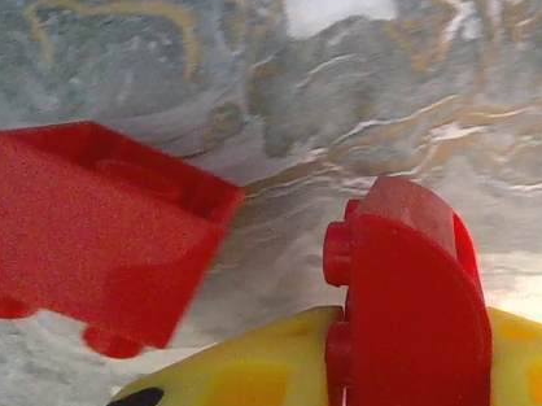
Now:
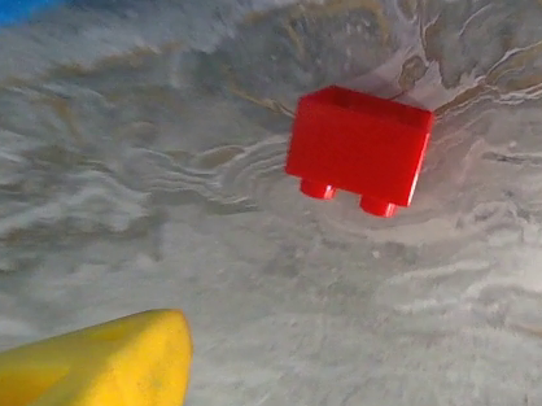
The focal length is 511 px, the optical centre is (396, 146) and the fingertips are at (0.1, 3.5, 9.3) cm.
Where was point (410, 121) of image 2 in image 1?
[202, 202]
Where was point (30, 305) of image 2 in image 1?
out of view
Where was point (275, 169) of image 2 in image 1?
out of view
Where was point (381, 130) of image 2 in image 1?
[144, 215]
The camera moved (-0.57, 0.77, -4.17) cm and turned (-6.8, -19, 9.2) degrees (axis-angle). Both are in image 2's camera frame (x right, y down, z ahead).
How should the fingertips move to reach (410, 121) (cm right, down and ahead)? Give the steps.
In image 1: (202, 202)
Lens distortion: small
With the camera's turn undone = (202, 202) rotated by (6.8, 19, -9.2) degrees = (386, 154)
Disparity in y = 154 − 121 = 33 px
Pixels from centre = 154 − 146 = 8 px
Depth = (focal length × move down − pixels from centre × move ahead) / disparity = (511 × 0.77 − 8 × (-4.17)) / 33 = (393.47 − (-33.36)) / 33 = 426.83 / 33 = 12.9 cm
Right of the camera = (x − centre x) × depth / focal length = (410 − 396) × 12.9 / 511 = 0.4 cm
Down from the camera = (y − centre y) × depth / focal length = (121 − 146) × 12.9 / 511 = -0.6 cm
From the fingertips = (right, down, depth) − fingertips = (0.4, -0.6, 12.9) − (0.1, 3.5, 9.3) = (0.3, -4.1, 3.6) cm
Would the fingertips close on that exact spot? no
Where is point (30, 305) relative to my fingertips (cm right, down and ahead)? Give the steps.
In image 1: out of view, so can't triangulate
Depth by eye ≈ 17.7 cm
Right of the camera ≈ -12.9 cm
Down from the camera ≈ 5.6 cm
From the fingertips = (right, down, depth) − fingertips = (-12.9, 5.6, 17.7) − (0.1, 3.5, 9.3) = (-13.0, 2.1, 8.4) cm
Would the fingertips close on that exact spot? no
